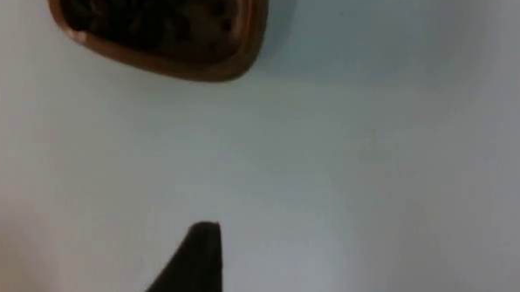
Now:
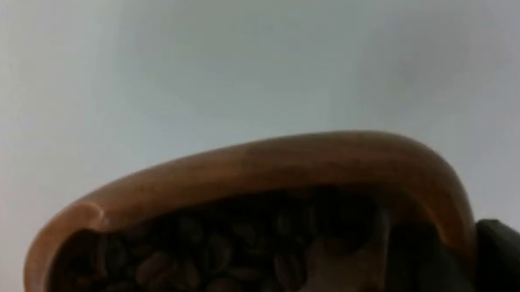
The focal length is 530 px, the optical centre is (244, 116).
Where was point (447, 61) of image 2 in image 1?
out of view
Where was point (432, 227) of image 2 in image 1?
on the gripper
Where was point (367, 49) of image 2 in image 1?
out of view
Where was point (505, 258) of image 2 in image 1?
on the gripper
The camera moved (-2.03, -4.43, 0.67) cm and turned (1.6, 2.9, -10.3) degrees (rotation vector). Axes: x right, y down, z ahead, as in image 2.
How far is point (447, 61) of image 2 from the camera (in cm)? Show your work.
Same point in image 1: out of view, so can't triangulate
Estimated depth ≈ 24.3 cm
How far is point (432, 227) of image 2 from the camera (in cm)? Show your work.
Same point in image 1: it moves with the camera, so can't triangulate
Estimated depth ≈ 11.1 cm
